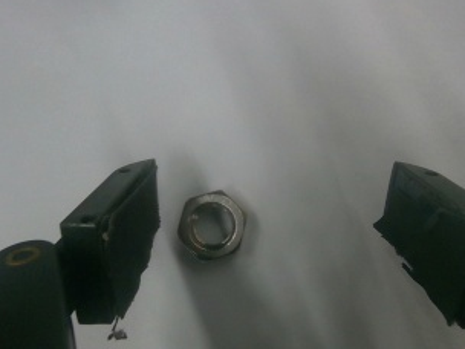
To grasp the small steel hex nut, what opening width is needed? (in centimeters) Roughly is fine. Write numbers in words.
Two centimetres.
